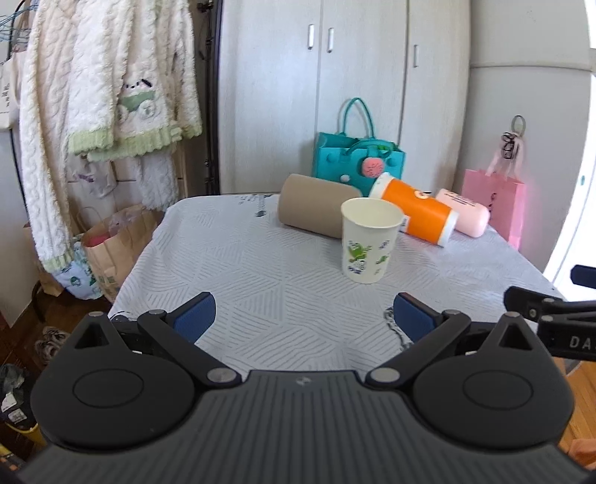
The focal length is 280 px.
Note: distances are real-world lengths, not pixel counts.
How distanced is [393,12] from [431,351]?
3.853 feet

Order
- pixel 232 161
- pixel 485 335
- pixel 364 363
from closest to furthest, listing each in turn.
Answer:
pixel 485 335
pixel 364 363
pixel 232 161

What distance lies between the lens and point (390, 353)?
0.21 m

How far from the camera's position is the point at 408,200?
1.273 feet

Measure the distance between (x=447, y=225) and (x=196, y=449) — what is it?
402mm

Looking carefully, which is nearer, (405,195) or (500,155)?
(405,195)

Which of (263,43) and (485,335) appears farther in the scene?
(263,43)

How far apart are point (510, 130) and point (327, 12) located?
0.81 meters

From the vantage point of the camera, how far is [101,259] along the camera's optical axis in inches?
29.92

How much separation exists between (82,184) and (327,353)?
129.3cm

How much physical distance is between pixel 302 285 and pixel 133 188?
1105mm

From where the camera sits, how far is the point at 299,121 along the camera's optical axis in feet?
3.11

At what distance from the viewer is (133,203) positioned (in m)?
1.10

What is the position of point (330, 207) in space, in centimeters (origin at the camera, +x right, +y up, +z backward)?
(3.8, 2.8, -36.3)

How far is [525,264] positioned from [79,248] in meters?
1.29

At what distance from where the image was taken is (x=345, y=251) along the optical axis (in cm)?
29.9

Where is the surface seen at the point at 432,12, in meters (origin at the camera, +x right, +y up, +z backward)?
(0.544, 0.901, -0.791)

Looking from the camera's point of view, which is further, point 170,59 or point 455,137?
point 455,137

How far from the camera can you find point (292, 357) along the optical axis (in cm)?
20.7

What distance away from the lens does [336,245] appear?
37.3 centimetres

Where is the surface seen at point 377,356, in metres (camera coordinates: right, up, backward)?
(0.064, -0.108, -0.210)

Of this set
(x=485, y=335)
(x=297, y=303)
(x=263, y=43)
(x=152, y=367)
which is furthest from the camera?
(x=263, y=43)

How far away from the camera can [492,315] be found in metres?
0.25
